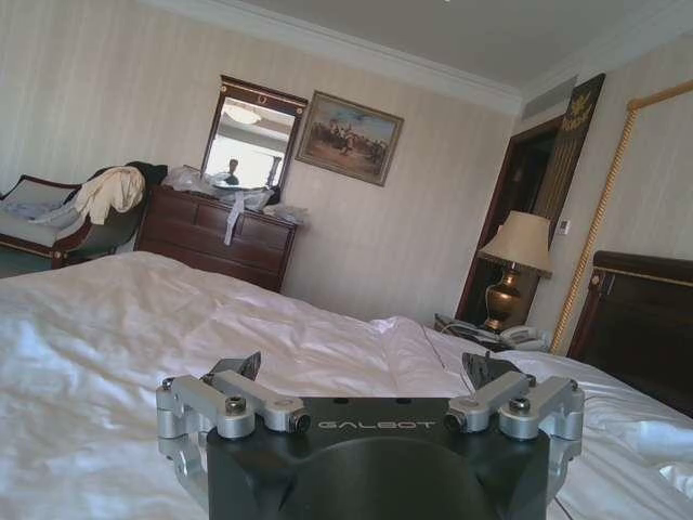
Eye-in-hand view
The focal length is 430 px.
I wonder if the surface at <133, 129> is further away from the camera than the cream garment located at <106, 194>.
yep
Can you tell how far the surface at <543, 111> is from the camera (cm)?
325 cm
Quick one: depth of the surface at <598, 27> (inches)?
99 in
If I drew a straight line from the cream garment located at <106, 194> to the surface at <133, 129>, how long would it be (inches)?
40 in
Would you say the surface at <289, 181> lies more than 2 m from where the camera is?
yep
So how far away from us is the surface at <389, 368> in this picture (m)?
1.25 m
